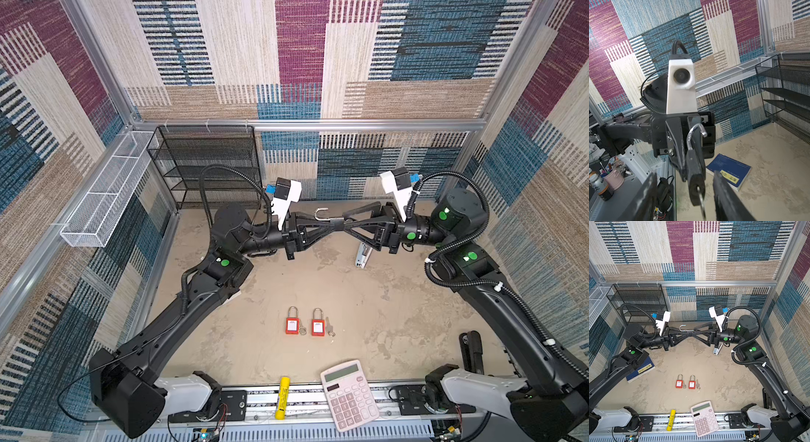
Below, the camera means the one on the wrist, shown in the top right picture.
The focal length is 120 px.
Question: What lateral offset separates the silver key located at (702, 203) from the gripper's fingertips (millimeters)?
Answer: 14 right

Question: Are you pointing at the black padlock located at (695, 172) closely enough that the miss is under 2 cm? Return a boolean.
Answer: True

